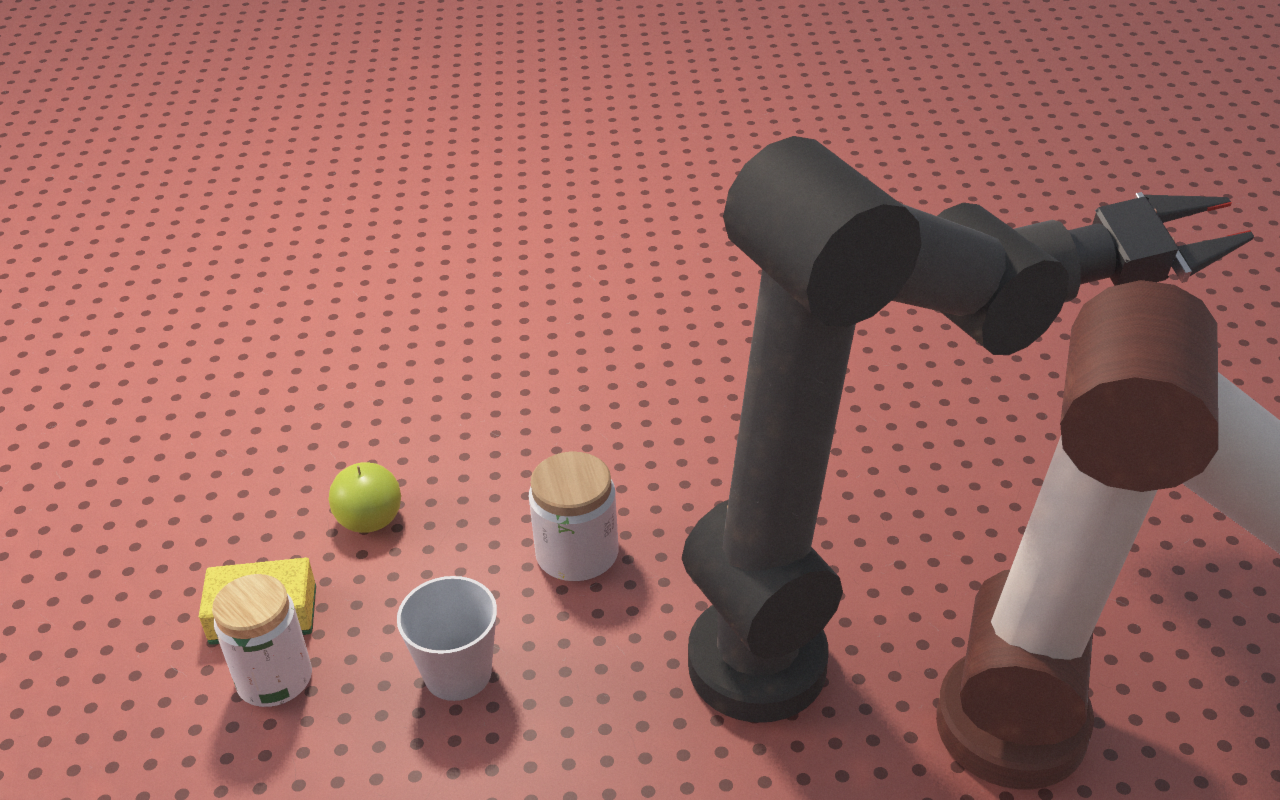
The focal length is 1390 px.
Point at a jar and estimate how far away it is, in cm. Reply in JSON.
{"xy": [261, 640], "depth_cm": 117.7}
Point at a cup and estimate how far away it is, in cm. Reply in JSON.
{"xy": [449, 627], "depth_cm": 126.4}
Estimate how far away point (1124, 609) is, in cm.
129.2
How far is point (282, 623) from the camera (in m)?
1.189
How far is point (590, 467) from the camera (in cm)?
130.6
